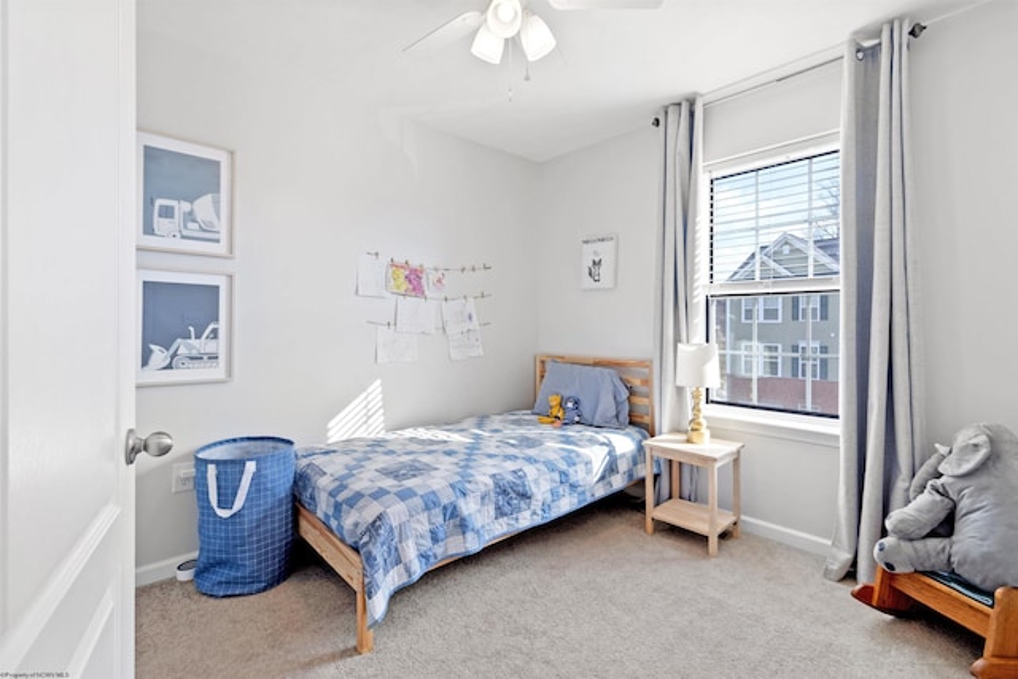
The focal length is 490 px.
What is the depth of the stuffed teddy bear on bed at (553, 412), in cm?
354.5
